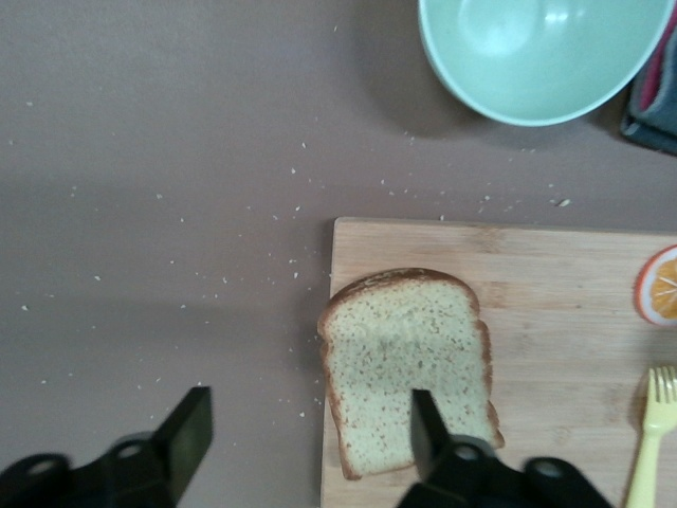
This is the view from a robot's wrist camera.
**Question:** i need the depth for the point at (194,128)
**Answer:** Around 0.246 metres.

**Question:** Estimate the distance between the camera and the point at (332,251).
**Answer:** Around 0.261 metres.

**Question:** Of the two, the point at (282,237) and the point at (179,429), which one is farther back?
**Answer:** The point at (282,237).

